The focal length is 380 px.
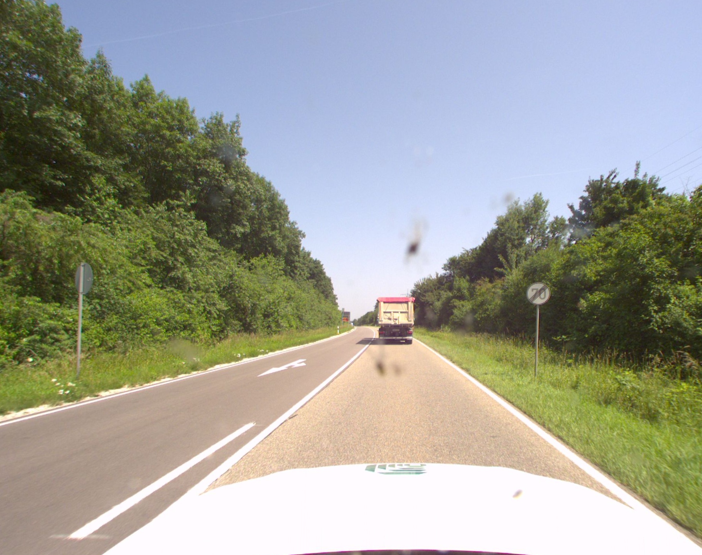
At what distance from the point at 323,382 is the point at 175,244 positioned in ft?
55.4

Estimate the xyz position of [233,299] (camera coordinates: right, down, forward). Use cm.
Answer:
(-823, 167, 2797)

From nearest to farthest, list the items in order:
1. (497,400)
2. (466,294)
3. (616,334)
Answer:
(497,400), (616,334), (466,294)

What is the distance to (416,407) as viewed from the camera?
6.48 meters

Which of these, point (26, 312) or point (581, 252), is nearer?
point (26, 312)

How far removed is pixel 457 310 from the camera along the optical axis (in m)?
41.9

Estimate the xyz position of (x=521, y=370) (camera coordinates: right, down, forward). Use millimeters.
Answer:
(5079, 2699, 10431)

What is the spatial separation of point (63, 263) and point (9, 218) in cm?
204

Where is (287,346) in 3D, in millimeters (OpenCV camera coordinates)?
(-3826, 4346, 23905)

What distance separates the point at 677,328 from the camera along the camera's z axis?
856cm

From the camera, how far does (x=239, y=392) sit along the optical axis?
8.33 meters

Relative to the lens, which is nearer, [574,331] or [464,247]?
[574,331]

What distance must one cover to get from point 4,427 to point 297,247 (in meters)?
59.9

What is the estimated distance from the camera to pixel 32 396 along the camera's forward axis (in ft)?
25.6

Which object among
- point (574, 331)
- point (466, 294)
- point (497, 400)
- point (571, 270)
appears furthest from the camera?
point (466, 294)

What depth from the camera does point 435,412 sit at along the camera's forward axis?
6083 mm

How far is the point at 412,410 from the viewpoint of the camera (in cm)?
624

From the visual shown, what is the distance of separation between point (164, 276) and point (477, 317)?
71.1ft

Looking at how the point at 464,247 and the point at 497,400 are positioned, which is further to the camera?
the point at 464,247

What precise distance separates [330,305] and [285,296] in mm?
36396

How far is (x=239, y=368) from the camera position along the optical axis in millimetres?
12768

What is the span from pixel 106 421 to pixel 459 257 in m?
61.1

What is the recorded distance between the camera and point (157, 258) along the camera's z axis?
2194 cm
